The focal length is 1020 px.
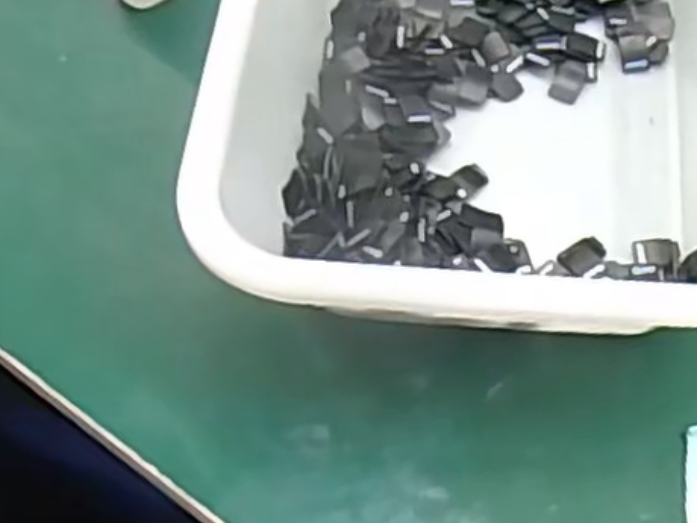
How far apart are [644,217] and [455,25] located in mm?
111

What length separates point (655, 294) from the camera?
293 millimetres

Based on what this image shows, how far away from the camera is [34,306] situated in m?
0.36

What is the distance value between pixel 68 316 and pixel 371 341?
0.331ft

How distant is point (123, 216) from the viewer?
0.38 m

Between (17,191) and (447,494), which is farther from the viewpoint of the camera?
(17,191)

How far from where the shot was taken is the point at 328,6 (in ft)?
1.35

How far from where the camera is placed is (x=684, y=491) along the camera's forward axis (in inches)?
12.02

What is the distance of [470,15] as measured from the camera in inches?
15.92

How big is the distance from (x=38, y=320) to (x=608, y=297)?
7.41 inches

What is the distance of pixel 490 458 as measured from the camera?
0.32 m

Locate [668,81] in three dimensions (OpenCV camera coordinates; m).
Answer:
(0.127, -0.071, 0.386)

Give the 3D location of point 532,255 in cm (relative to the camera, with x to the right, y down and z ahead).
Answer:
(6.6, -0.2, 34.9)

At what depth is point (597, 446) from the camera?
1.032 feet

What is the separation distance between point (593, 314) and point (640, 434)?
0.05 metres

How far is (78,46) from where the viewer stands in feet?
1.39

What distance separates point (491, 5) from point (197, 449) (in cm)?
20.8

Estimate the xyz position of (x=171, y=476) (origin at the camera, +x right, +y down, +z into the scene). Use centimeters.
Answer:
(-5.1, 6.6, 32.6)

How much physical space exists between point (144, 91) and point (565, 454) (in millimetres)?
214
